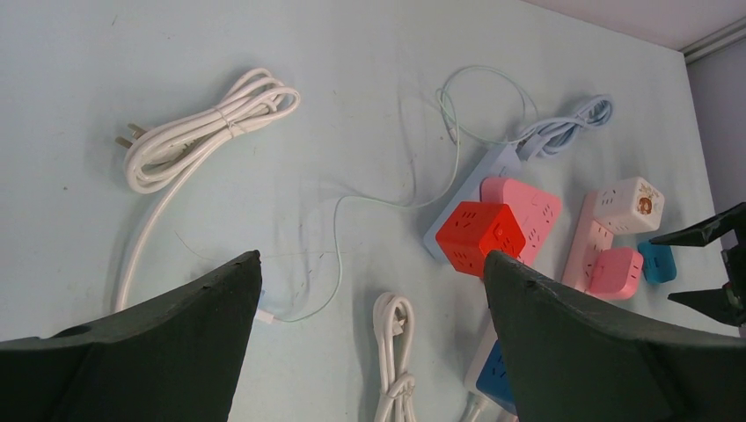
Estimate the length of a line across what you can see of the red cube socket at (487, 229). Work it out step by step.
Real span ≈ 7.9 cm
Edge pixels: (446, 254), (513, 215)
Span in the image = √((513 − 446)² + (254 − 215)²) = 78 px
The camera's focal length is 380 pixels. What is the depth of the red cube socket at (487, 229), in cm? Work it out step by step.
Distance = focal length × real span / span in the image = 380 × 7.9 / 78 = 38.5 cm
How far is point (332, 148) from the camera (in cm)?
42.1
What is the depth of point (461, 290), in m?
0.452
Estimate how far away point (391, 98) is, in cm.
46.2
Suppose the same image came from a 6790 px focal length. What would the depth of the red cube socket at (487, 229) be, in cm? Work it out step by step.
Distance = focal length × real span / span in the image = 6790 × 7.9 / 78 = 687.7 cm
